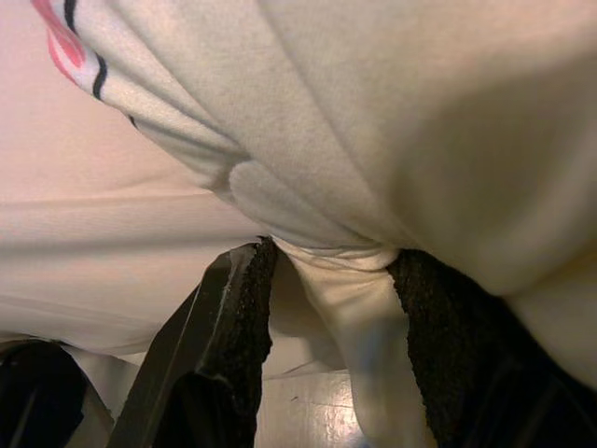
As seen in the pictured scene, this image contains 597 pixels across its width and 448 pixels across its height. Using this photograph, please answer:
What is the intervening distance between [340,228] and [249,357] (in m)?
0.03

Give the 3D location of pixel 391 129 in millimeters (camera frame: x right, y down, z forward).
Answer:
(13, -13, 53)

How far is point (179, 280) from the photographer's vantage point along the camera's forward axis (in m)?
0.12

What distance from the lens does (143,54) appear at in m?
0.06

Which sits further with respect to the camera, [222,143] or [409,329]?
[409,329]

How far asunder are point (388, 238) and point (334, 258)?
26 mm

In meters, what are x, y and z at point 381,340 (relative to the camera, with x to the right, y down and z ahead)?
(0.023, 0.032, 0.101)

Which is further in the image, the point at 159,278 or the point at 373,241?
the point at 159,278

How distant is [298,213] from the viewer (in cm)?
7.1

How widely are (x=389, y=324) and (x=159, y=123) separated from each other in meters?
0.07

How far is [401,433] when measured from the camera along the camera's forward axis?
103mm

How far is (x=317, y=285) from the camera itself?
10.3cm

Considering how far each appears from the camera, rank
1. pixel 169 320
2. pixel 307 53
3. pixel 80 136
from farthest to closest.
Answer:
pixel 80 136 > pixel 169 320 > pixel 307 53

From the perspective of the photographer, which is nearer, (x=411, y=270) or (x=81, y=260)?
(x=411, y=270)

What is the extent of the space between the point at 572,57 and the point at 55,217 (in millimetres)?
121

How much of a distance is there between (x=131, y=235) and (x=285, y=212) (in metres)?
0.06

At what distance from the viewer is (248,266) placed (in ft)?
0.26

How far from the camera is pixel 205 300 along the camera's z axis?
72 millimetres

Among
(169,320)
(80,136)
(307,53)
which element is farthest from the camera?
(80,136)

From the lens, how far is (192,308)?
0.235 feet

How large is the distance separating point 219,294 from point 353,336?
4.7 centimetres

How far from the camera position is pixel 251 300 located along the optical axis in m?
0.08

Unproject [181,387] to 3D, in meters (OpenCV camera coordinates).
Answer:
(-0.018, 0.026, 0.060)
